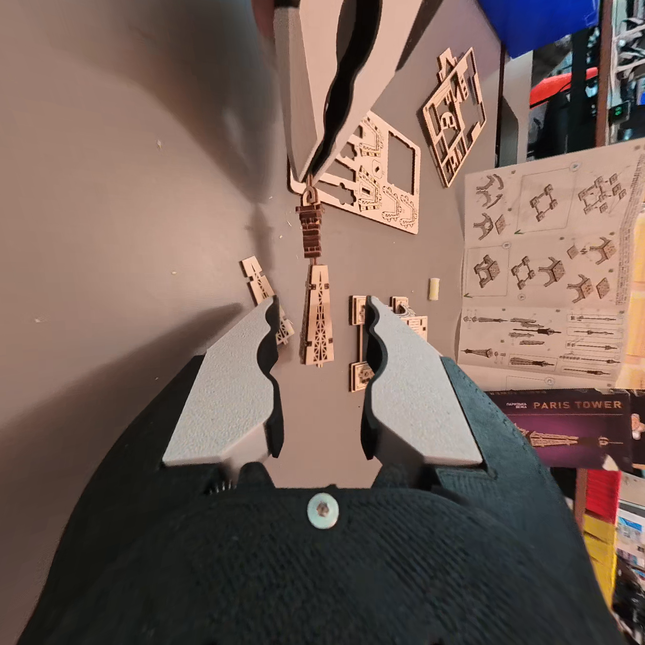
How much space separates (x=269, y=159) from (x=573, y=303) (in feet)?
1.219

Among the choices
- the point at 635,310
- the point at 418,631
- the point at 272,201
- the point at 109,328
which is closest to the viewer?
the point at 418,631

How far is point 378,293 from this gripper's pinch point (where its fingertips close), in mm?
118

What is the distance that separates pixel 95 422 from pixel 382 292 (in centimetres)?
22.6

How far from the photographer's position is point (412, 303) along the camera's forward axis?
298mm

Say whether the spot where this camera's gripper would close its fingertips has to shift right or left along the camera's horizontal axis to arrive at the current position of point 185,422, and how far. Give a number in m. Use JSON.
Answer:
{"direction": "left", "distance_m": 0.035}

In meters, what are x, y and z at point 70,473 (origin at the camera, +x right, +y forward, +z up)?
(-0.111, 0.119, -0.067)

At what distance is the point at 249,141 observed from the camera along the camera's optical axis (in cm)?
16.7

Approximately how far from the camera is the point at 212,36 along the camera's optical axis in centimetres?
14.9

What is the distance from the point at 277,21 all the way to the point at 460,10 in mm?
404

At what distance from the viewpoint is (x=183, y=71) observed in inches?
5.56

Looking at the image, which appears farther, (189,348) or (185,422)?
(189,348)

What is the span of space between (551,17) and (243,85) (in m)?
0.521

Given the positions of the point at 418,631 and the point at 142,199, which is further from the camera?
the point at 142,199

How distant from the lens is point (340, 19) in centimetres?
12.9

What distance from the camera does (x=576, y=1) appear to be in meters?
0.360

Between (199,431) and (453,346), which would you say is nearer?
(199,431)

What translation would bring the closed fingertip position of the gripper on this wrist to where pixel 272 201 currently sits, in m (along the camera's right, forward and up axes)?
(-0.033, 0.026, 0.066)

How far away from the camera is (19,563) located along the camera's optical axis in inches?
4.34

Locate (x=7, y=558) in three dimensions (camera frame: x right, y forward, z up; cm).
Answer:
(-12.6, 10.8, -9.4)

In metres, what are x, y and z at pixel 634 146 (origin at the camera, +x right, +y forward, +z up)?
(0.301, 0.261, 0.169)

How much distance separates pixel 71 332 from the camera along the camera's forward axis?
0.118 m

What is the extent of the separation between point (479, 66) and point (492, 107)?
66mm

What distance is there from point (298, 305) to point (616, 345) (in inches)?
14.21

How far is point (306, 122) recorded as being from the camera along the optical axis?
0.413ft

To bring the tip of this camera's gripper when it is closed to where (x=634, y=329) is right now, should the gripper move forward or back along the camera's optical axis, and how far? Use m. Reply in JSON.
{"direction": "forward", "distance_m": 0.167}

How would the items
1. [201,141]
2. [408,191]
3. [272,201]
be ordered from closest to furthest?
[201,141], [272,201], [408,191]
